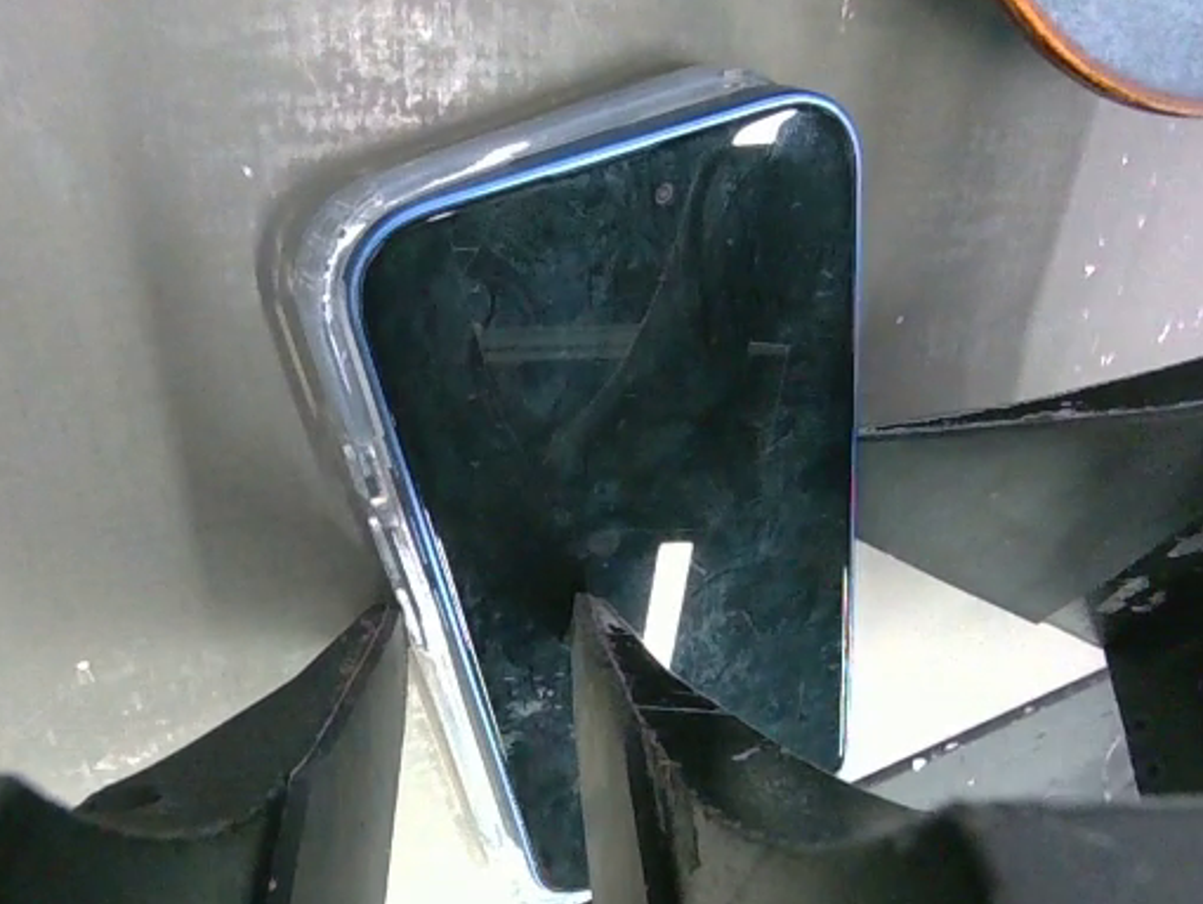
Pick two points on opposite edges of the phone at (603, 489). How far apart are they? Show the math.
Physical size ≈ 7.8 cm
Edges: (388, 567), (856, 398)
Size in the image = sqrt((856 - 388)^2 + (567 - 398)^2) = 498 px
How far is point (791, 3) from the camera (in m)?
0.133
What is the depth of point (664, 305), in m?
0.126
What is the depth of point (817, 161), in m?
0.122
